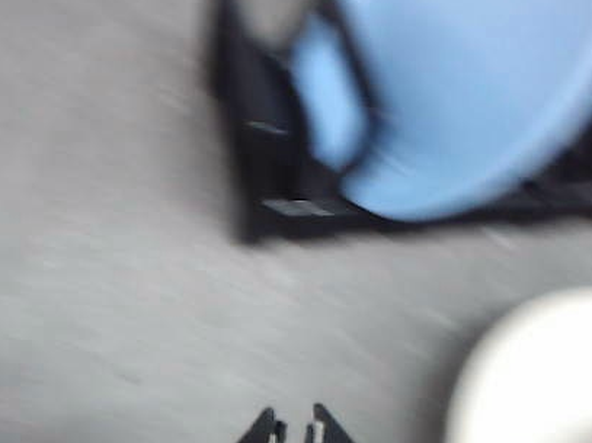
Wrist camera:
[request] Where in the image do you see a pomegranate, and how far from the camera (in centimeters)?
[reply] No pomegranate visible
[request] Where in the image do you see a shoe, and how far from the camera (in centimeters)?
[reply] Not in the image
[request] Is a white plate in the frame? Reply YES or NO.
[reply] YES
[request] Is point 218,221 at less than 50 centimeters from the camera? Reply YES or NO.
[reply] YES
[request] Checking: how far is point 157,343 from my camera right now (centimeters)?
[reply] 28.1
